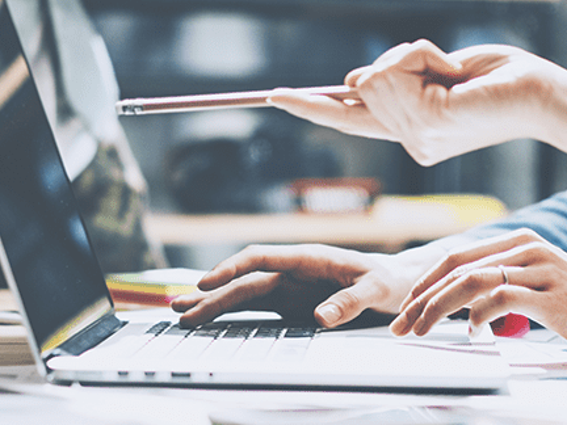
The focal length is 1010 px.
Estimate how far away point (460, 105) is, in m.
0.491
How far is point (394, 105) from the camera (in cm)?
50.0
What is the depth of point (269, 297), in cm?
61.8
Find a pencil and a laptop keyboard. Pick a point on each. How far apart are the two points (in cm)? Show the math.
Pencil: at (222, 100), depth ≈ 54.1 cm
Laptop keyboard: at (208, 343), depth ≈ 54.2 cm
Offset in the image plane ≈ 13.1 cm
Depth offset = 54.2 - 54.1 = 0.1 cm
Straight-line distance = √(offset in the image plane² + depth offset²) = √(13.1² + 0.1²) = 13.1 cm
